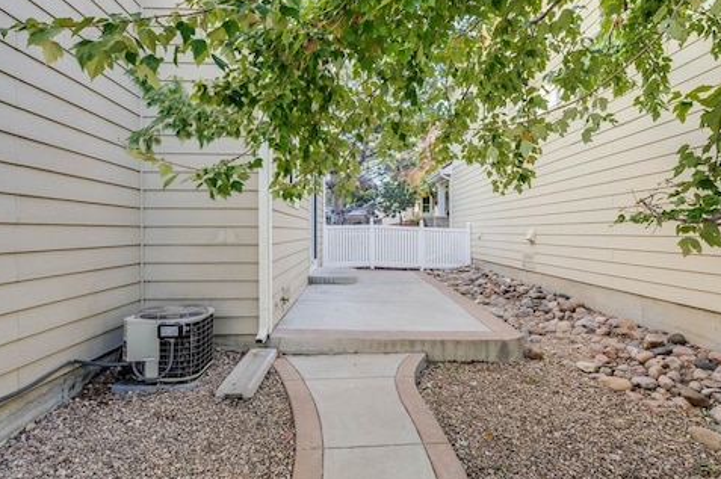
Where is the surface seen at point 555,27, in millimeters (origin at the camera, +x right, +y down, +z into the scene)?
(978, -1061, 2068)

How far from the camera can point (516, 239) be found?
814cm

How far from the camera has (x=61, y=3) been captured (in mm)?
2789

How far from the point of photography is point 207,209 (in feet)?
12.4

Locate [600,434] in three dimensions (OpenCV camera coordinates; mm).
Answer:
(1423, 1150, 2490)

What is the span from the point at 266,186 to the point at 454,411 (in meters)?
2.38

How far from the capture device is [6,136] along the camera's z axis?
2.40 metres

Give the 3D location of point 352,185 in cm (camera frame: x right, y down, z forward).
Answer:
(-6, -44, 340)

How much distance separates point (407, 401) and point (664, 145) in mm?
3771

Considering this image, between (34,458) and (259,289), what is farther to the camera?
(259,289)

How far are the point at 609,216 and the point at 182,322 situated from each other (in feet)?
16.2

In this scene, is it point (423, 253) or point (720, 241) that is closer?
point (720, 241)

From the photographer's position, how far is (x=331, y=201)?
733 inches

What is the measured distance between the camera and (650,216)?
2.33 m

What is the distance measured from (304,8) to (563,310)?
498cm

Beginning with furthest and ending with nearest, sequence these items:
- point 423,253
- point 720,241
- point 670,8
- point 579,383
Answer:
point 423,253 > point 579,383 > point 670,8 > point 720,241

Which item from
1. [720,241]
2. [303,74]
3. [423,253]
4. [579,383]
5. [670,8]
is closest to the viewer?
[720,241]

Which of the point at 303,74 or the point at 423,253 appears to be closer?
the point at 303,74

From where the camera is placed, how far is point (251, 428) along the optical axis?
2.58 meters

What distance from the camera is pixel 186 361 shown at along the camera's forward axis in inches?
127

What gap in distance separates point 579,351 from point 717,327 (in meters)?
1.16

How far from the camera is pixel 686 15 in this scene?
2786mm

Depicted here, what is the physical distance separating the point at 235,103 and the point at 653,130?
438cm
